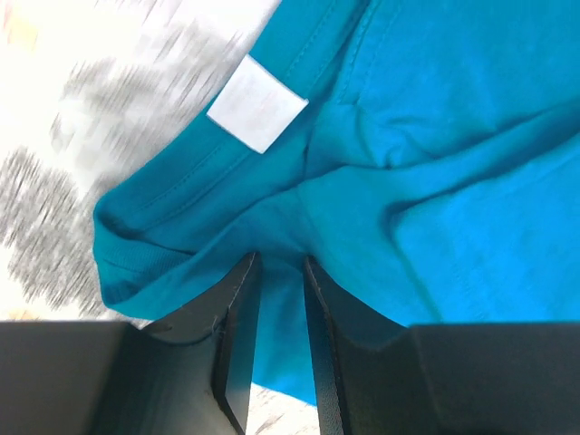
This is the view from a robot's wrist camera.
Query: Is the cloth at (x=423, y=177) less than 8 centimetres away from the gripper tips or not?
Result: Yes.
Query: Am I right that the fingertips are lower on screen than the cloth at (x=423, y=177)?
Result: Yes.
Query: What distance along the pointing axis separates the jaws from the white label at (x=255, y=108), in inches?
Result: Roughly 0.9 inches.
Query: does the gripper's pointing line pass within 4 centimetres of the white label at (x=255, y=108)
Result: No.
